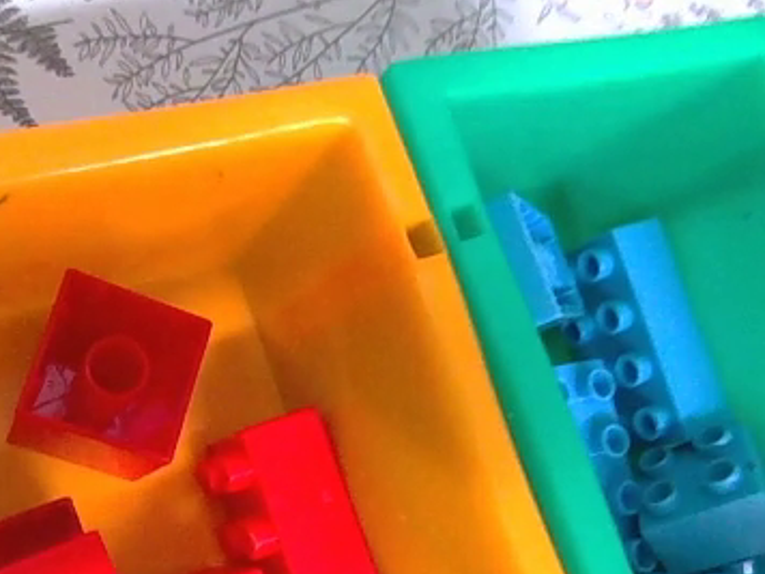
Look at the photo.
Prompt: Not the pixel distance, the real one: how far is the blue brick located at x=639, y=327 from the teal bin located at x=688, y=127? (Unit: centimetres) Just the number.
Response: 5.4

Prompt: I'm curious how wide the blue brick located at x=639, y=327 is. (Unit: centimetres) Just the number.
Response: 2.9

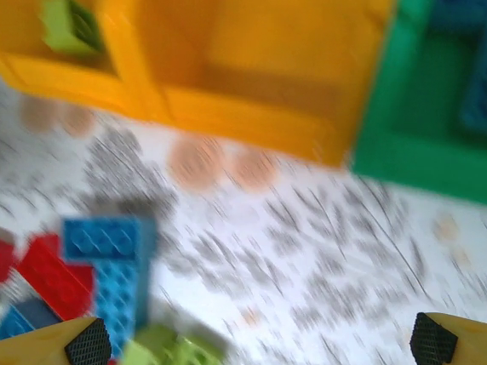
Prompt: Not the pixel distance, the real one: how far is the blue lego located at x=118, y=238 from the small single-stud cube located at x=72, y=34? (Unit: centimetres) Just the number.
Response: 13.9

